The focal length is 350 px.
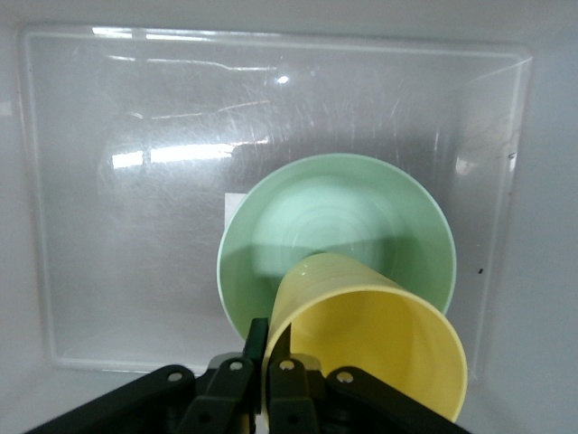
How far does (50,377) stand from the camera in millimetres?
230

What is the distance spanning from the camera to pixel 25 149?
21.1 centimetres

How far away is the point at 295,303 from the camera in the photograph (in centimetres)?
13.3

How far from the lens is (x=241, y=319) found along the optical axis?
0.653 ft

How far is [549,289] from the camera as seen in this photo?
0.187 metres

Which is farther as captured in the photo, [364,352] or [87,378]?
[87,378]

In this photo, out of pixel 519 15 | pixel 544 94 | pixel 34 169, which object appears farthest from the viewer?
pixel 34 169

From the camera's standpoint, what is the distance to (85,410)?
94 millimetres

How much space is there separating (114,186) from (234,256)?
8.8cm

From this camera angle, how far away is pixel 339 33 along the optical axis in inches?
7.74

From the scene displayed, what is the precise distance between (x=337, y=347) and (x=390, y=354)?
0.116ft

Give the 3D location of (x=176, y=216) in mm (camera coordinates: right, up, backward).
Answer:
(-72, 3, -219)

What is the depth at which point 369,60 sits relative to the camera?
0.202 meters

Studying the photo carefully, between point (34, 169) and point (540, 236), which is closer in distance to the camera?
point (540, 236)

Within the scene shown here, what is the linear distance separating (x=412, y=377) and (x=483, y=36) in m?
0.184

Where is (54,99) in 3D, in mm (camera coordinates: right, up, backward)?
(-142, 72, -207)

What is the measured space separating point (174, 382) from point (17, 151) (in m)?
0.185

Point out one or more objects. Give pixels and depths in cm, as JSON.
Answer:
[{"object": "bowl", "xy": [334, 218], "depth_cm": 21.9}]
